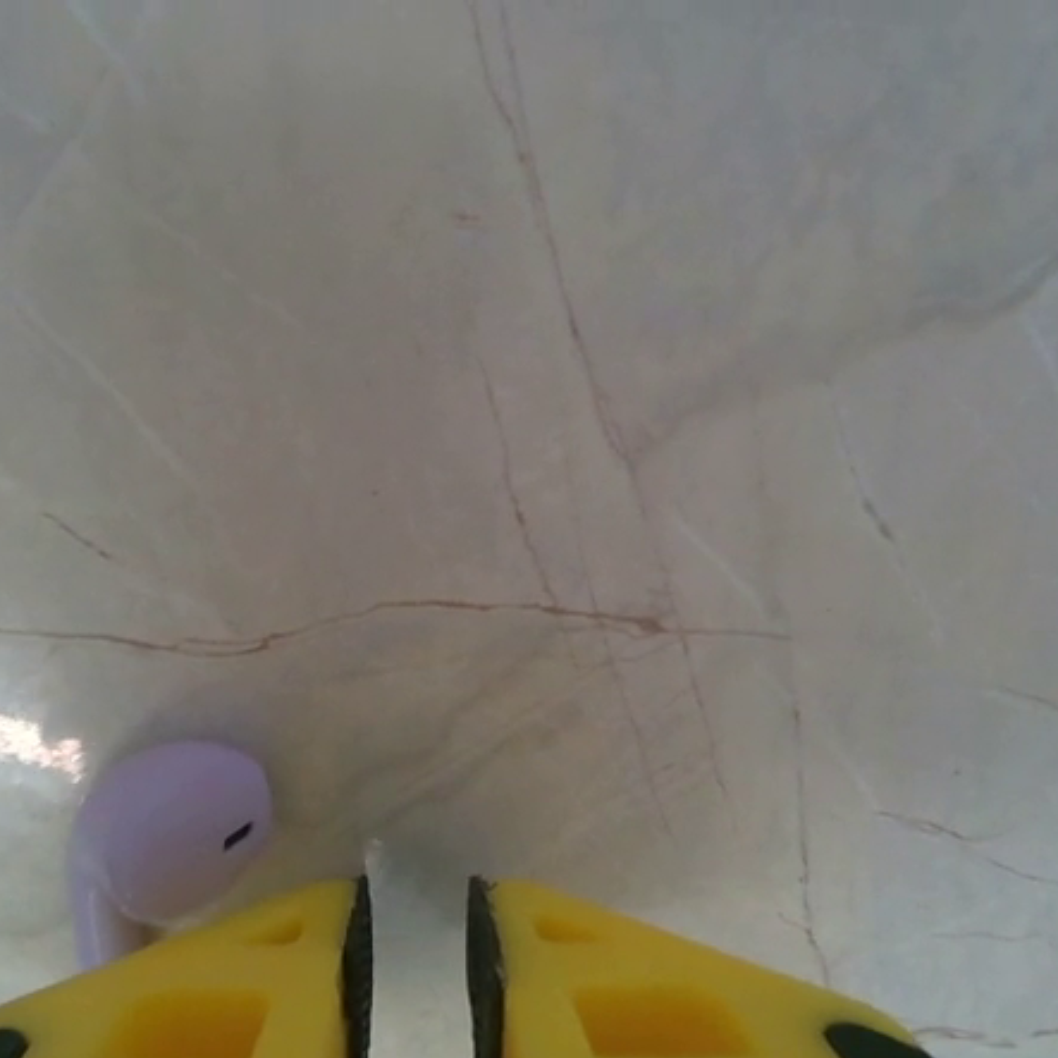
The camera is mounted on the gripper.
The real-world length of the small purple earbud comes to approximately 2.3 cm.
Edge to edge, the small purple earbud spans 1.6 cm.
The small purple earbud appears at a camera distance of 8.7 cm.
